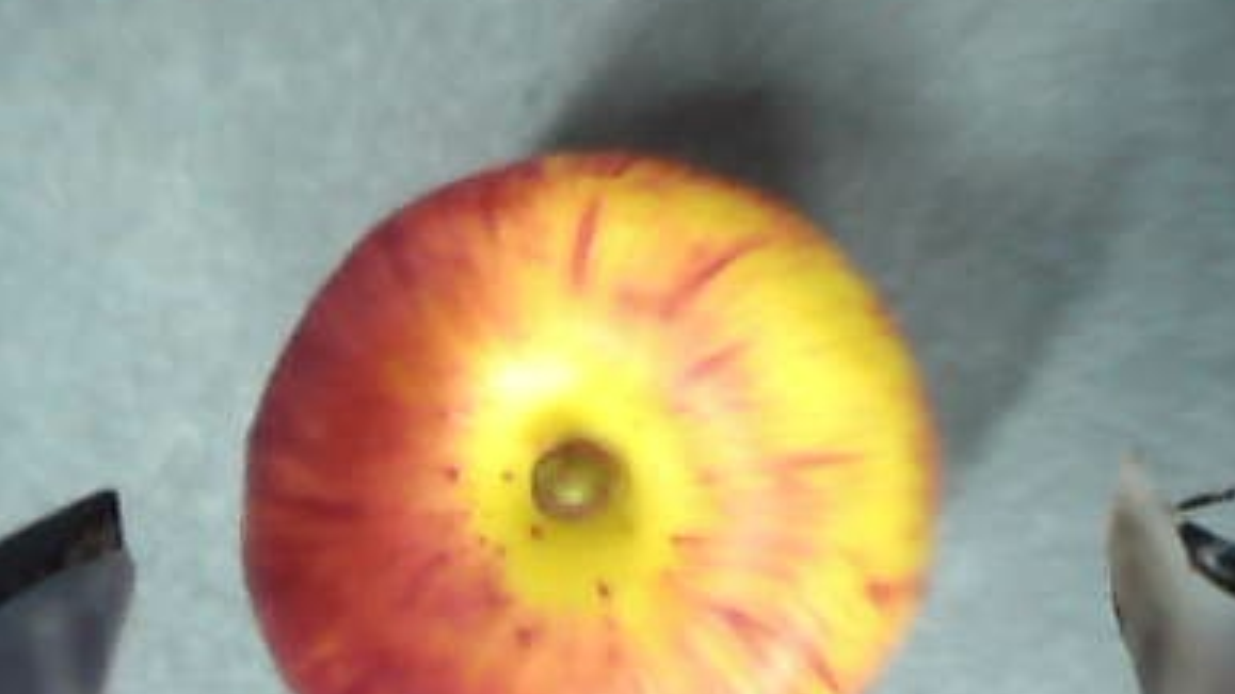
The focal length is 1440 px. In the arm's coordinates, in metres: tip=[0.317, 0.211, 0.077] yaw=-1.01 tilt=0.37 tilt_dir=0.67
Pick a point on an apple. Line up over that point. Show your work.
Apple: at (587, 490)
Spot straight below the gripper: (632, 533)
Error right in the image ≈ -0.005 m
Error up in the image ≈ 0.003 m
Image right, in the arm's axes = (cos(yaw), sin(yaw)) = (cos(-1.01), sin(-1.01)) = (0.532, -0.847)
Image up, in the arm's axes = (-sin(yaw), cos(yaw)) = (0.847, 0.532)
Move = error right * image right + error up * image up = -0.005 * (0.532, -0.847) + 0.003 * (0.847, 0.532) = (0.000, 0.006) m
Goal = tip + move = (0.317, 0.211) + (0.000, 0.006) = (0.317, 0.217) m
Distance to move = sqrt(0.000^2 + 0.006^2) = 0.006 m
Lined up before moving (within 0.02 m)? 0.006 < 0.02, so yes
